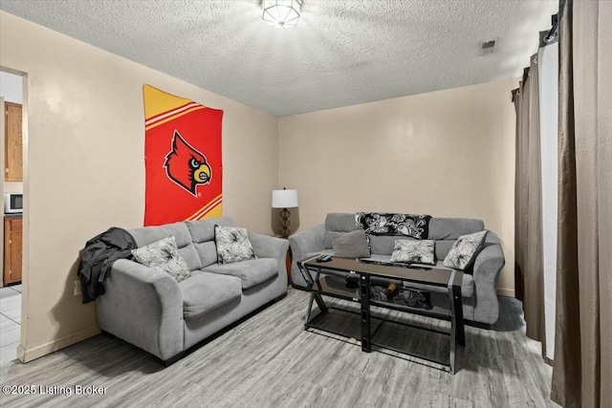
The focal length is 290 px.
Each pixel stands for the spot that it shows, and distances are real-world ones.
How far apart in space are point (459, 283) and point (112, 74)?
3.56 metres

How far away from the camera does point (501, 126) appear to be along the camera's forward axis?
3.50 meters

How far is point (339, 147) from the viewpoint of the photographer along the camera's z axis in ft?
14.9

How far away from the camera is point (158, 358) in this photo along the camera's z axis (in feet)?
7.25

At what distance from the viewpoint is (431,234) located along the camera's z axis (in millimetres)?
3615

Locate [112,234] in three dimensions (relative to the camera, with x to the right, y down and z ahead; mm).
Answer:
(-1734, 274, 2596)

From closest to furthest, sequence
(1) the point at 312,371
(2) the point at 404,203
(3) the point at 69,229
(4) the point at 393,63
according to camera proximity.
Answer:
(1) the point at 312,371 → (3) the point at 69,229 → (4) the point at 393,63 → (2) the point at 404,203

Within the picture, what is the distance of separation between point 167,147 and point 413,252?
3045 millimetres

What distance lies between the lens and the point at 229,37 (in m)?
2.47

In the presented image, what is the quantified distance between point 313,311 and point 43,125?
2.93m

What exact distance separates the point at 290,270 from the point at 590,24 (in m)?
3.45

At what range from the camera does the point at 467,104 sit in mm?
3656

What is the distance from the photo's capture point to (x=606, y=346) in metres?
1.10

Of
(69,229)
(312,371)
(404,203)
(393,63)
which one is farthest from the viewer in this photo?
(404,203)

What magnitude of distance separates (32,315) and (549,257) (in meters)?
3.91

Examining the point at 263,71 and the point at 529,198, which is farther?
the point at 263,71

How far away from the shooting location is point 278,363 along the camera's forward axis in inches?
86.0

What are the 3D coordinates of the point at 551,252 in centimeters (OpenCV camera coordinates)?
(171, 34, 202)

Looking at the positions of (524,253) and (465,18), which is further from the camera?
(524,253)

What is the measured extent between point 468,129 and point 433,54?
1.29 metres

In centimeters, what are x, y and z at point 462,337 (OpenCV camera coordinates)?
(131, 112, 243)

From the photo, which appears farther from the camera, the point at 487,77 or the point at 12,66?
the point at 487,77

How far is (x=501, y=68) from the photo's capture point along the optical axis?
314 cm
